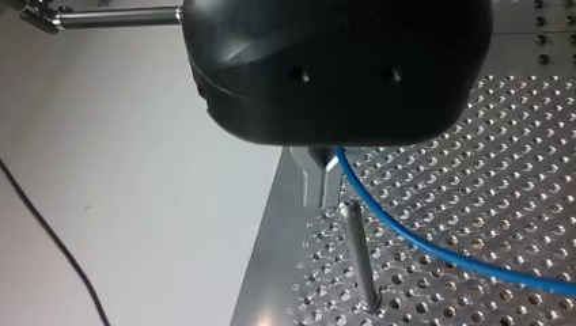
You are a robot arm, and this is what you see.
### Give the depth of point (10, 150) relative to the camera.
561 mm

### ok so point (554, 131) and the post at pixel (360, 261), which one is further away from the camera in this shot
point (554, 131)

### Tell me the distance between point (232, 304) and point (10, 150).
413 mm

### What distance separates the post at pixel (360, 261) from point (485, 103)?
252 mm

### What's the distance to point (485, 103) from the camera position?
417 mm

### What distance separates point (424, 266) from point (285, 276)?
118 mm

### I want to know how far point (424, 266) is from the camera.
342 mm

### How far is point (285, 276) from me, looking through this camera?
364 mm

